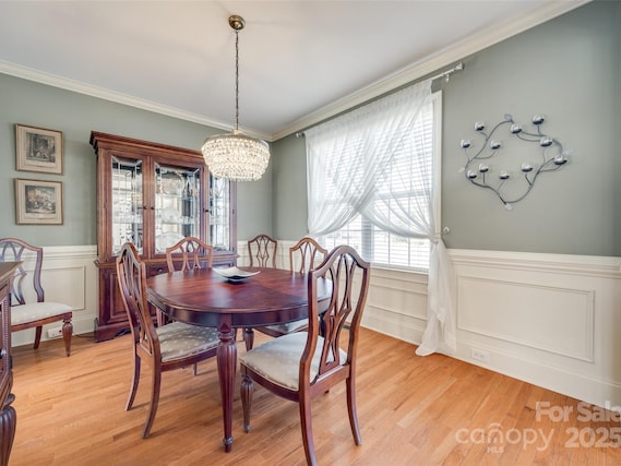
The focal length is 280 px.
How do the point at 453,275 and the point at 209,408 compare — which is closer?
the point at 209,408

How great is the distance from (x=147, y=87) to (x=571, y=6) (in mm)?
3535

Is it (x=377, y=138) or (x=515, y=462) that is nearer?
(x=515, y=462)

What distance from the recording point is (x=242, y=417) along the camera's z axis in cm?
165

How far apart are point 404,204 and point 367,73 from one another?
4.29 feet

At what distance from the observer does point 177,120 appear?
3459mm

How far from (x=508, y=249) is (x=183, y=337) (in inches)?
92.4

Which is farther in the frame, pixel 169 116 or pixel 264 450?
pixel 169 116

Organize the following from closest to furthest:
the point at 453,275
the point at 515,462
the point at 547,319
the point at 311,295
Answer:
the point at 311,295 < the point at 515,462 < the point at 547,319 < the point at 453,275

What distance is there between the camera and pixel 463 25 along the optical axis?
2.14 meters

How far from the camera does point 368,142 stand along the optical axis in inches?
117

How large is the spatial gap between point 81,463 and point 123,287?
82 centimetres

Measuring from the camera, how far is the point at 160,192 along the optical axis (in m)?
3.04

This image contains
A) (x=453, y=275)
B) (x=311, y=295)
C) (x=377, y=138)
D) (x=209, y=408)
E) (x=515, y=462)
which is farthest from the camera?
(x=377, y=138)

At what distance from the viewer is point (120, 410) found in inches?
64.9

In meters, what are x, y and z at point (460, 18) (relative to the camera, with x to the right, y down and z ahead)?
(1.06, -1.54, 2.06)

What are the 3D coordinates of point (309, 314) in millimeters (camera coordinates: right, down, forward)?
(-8, 350, 1207)

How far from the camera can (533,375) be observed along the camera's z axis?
2.06 m

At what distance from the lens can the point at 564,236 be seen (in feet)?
6.42

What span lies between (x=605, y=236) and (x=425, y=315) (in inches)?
52.8

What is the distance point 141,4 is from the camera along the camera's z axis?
183 cm

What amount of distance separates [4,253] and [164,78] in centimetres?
213

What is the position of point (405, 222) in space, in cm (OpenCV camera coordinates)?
(89, -10, 270)
